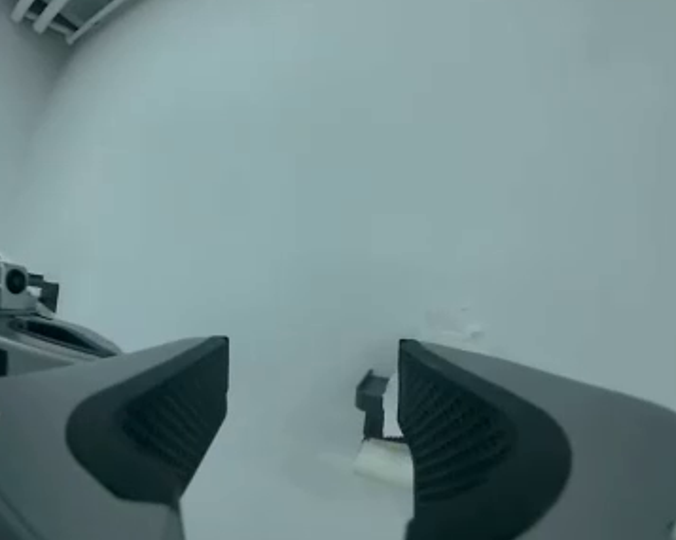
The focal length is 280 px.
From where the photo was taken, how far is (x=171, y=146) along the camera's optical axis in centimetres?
59.0

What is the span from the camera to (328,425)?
40.9 centimetres

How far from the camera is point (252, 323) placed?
1.522ft

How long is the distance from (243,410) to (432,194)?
1.486 ft

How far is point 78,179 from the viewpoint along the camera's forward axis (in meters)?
0.756

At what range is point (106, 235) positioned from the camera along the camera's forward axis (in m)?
0.636

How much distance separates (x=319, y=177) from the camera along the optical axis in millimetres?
455

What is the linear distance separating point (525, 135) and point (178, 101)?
2.624ft

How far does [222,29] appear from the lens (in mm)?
602

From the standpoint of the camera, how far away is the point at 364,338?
0.408 metres

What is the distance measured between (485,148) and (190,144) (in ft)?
2.001

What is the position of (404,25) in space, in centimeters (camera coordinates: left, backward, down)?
(-14.4, -43.2, -47.2)

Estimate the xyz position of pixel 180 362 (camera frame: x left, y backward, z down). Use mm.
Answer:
(41, -70, 26)

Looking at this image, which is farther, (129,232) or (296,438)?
(129,232)

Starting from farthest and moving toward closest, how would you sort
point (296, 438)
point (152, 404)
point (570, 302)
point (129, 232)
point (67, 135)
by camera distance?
point (67, 135) > point (129, 232) > point (296, 438) > point (570, 302) > point (152, 404)

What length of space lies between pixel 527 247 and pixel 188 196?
619mm

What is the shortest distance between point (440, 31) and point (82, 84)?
5.553ft

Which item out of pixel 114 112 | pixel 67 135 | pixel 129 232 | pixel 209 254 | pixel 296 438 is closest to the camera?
pixel 296 438

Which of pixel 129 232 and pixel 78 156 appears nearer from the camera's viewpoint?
pixel 129 232

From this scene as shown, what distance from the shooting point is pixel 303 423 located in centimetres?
42.0

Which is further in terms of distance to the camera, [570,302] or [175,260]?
[175,260]

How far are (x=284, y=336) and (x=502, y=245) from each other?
0.339 meters

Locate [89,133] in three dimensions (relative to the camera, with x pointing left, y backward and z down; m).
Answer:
(0.964, -0.786, -0.486)
